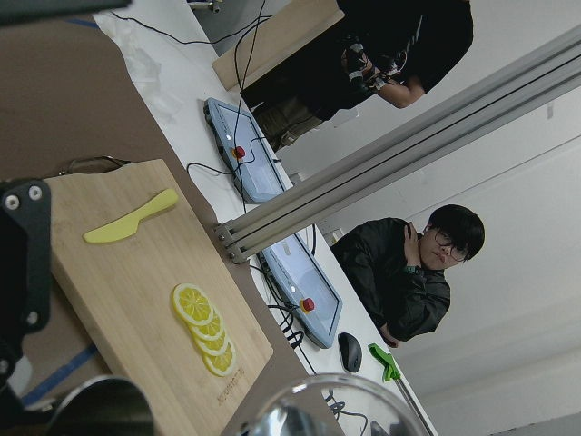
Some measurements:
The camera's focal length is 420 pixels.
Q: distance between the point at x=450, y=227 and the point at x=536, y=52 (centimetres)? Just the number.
104.5
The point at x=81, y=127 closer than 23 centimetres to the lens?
No.
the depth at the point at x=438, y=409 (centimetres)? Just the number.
234.0
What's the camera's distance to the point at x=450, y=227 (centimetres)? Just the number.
146.8
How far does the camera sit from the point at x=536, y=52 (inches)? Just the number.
19.1
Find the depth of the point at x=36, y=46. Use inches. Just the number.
20.4
